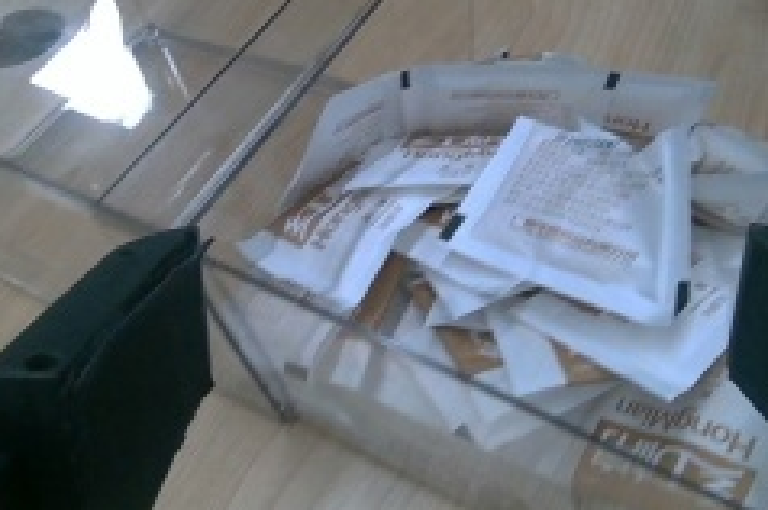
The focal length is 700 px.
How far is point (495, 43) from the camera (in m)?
0.25
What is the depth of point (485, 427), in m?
0.16
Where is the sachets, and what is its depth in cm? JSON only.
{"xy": [566, 208], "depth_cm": 18.7}
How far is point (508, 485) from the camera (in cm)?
18.4
